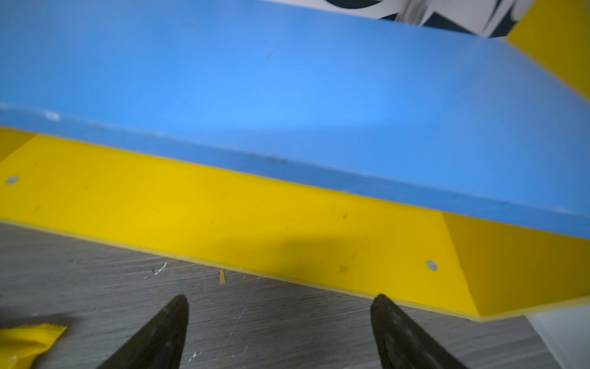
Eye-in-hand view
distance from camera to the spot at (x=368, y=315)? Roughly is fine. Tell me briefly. It's roughly 18 cm from the lens.
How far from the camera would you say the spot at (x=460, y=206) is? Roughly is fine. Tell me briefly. I'd estimate 8 cm.
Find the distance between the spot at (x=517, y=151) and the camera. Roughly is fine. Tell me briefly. I'd say 10 cm.
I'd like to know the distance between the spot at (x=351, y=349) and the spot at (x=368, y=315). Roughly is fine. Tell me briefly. Best guess: 3 cm.
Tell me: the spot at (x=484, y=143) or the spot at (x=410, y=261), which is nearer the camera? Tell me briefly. It's the spot at (x=484, y=143).
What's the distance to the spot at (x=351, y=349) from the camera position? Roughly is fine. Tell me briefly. It's 16 cm away.
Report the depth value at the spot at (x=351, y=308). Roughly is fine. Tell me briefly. I'd say 18 cm.
